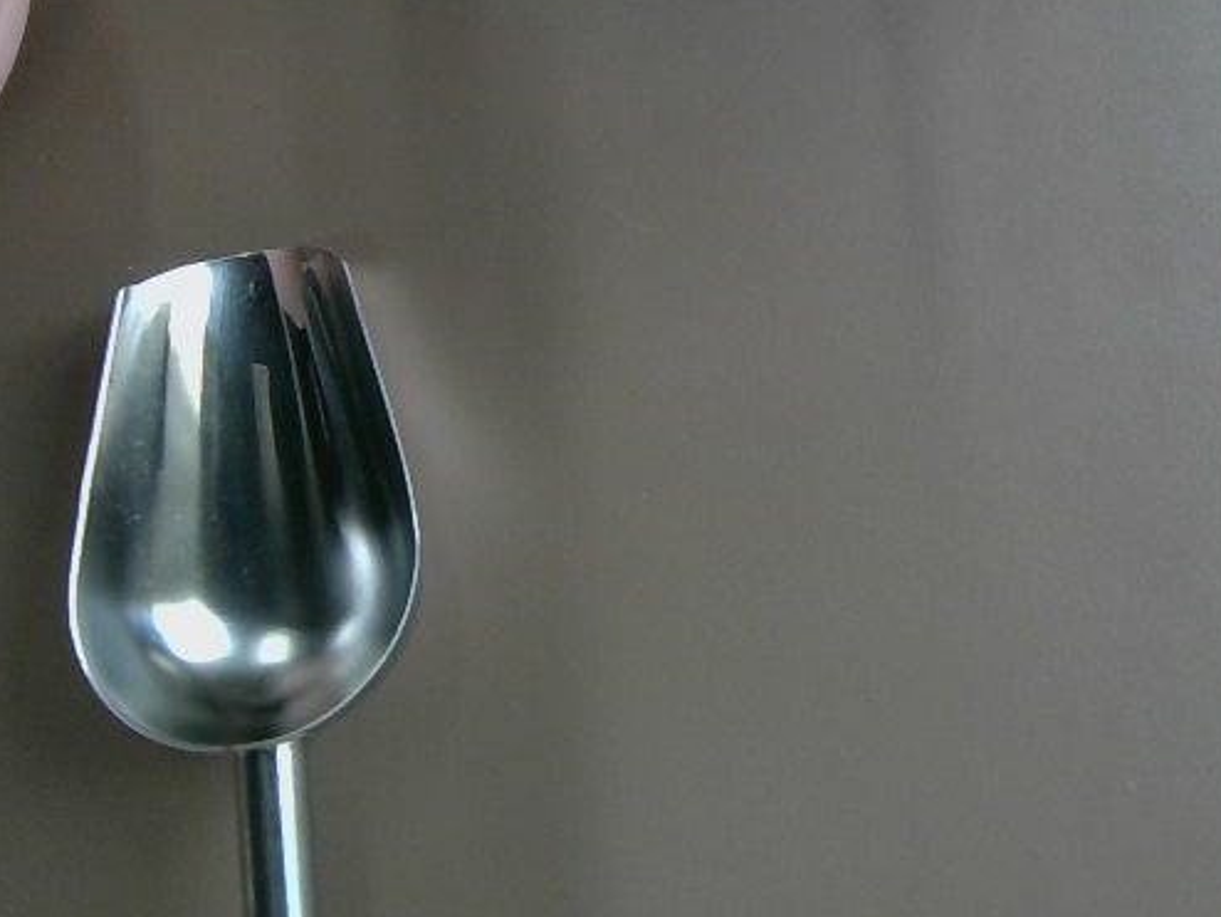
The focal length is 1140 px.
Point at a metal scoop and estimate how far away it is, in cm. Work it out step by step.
Pixel: (243, 517)
Opposite edges: (71, 580), (410, 617)
Span in the image = √((410 − 71)² + (617 − 580)²) = 341 px
True span ≈ 9.5 cm
Distance from the camera = focal length × true span ÷ span in the image = 1140 × 9.5 ÷ 341 = 31.8 cm
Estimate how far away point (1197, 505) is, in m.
0.36
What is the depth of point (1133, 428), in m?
0.36
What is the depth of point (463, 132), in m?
0.36
